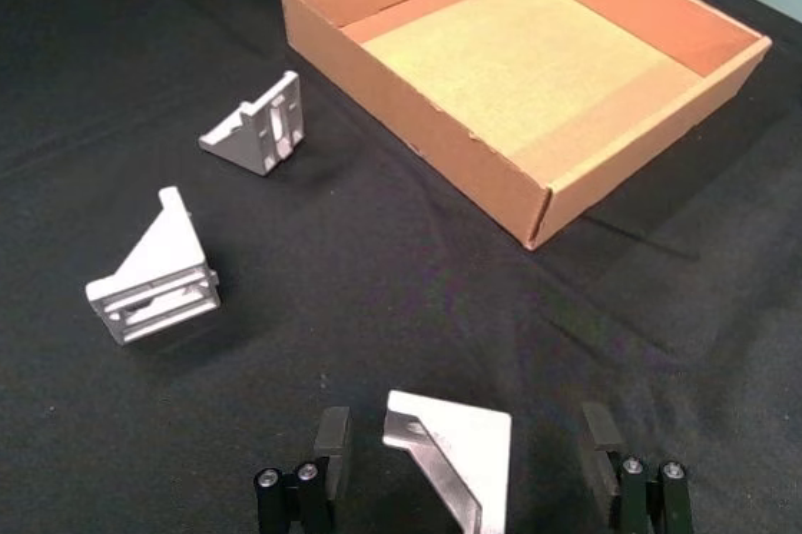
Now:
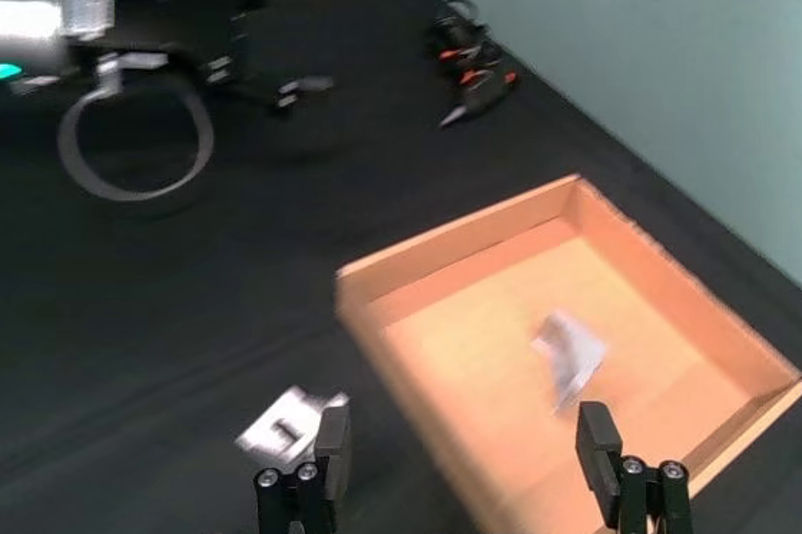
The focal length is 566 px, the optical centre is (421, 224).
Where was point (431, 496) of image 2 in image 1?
[407, 174]
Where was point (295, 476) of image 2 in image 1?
on the gripper
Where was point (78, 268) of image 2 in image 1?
[2, 33]
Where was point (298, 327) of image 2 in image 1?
[249, 61]
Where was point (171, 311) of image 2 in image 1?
[111, 59]
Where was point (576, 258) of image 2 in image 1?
out of view
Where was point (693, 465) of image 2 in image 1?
[665, 124]
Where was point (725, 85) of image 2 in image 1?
out of view
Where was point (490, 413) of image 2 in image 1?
[458, 108]
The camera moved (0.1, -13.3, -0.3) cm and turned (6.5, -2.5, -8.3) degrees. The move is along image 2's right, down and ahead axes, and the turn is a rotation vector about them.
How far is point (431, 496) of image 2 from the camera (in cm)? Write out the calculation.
In image 1: (407, 174)
Lens distortion: small
Corrected for the turn = (407, 174) rotated by (-6.5, 2.5, 8.3) degrees = (434, 238)
Parallax in y = 238 - 496 = -258 px
Pixels from centre = 238 - 224 = 14 px
Depth = (focal length · move down - pixels from centre · move ahead) / parallax = (566 · (-13.3) - 14 · (-0.3)) / (-258) = (-7527.8 - (-4.2)) / (-258) = -7523.6 / (-258) = 29.2 cm
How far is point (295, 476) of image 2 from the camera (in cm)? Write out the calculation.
In image 1: it moves with the camera, so can't triangulate
Depth ≈ 13.4 cm
